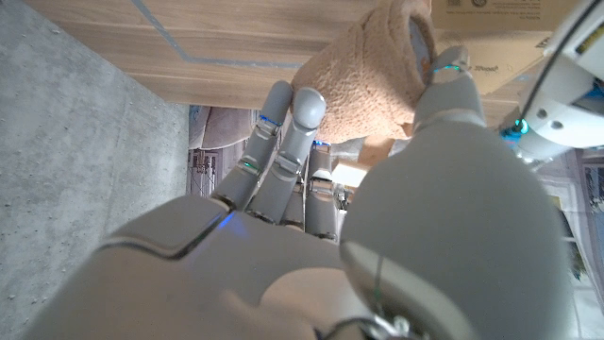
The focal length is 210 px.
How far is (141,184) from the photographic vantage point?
66.5 cm

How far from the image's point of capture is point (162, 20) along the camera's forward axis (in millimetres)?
387

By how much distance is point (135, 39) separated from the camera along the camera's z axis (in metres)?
0.443

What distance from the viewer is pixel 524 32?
260 mm

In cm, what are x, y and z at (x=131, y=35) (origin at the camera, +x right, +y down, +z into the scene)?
(-36.0, -27.1, 43.3)

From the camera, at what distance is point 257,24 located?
0.376m

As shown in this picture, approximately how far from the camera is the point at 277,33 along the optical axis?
394mm

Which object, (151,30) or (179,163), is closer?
(151,30)

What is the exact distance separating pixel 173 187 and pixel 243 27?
65.4 cm

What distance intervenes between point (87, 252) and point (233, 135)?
1.573ft

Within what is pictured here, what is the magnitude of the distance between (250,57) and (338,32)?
0.201 m

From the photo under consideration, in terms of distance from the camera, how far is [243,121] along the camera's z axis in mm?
759

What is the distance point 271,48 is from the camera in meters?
0.433

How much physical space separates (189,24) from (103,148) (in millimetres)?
391

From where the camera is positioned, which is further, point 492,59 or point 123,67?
point 123,67

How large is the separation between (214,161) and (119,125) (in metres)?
0.266

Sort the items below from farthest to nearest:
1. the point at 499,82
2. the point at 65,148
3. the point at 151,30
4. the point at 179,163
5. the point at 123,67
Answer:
1. the point at 179,163
2. the point at 123,67
3. the point at 65,148
4. the point at 151,30
5. the point at 499,82

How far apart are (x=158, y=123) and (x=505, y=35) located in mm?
879

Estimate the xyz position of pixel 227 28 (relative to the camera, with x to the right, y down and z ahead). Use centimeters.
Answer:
(-14.6, -25.7, 39.3)

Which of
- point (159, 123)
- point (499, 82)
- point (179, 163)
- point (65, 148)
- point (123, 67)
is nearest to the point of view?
point (499, 82)

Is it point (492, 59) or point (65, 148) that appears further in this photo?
point (65, 148)

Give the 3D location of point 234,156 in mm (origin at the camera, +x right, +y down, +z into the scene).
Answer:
(-257, -70, 755)

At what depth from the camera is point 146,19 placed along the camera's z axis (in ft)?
1.273
